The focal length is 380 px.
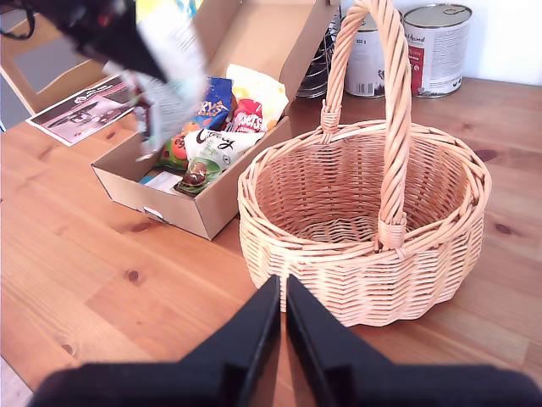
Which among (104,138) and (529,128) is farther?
(104,138)

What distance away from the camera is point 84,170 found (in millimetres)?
659

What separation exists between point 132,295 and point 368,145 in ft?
1.019

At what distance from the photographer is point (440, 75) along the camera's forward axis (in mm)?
626

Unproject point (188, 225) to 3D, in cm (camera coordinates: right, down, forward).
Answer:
(-11.0, 2.4, 47.8)

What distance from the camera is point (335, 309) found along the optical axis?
330mm

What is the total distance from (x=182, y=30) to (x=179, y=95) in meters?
0.060

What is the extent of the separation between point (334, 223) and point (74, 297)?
1.038 feet

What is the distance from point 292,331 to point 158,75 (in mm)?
331

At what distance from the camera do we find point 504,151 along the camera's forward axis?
51.9 cm

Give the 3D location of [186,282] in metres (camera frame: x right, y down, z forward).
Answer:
(-0.102, 0.088, 0.437)

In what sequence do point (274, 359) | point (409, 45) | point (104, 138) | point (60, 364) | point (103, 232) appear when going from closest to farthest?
point (274, 359) < point (60, 364) < point (103, 232) < point (409, 45) < point (104, 138)

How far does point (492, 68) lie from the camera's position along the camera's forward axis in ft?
2.141

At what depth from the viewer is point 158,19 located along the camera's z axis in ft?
1.163

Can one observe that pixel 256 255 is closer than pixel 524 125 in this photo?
Yes

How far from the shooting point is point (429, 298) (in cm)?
31.8

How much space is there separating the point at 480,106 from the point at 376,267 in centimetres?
45.4

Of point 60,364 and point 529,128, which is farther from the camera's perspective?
point 529,128

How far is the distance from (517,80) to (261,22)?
0.438 meters

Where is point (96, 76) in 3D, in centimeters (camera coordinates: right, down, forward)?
(-44.7, -32.0, 95.8)

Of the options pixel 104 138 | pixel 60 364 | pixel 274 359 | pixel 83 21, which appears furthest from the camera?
pixel 104 138

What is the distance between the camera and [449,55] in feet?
1.985

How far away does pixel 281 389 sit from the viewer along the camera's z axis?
1.091 feet
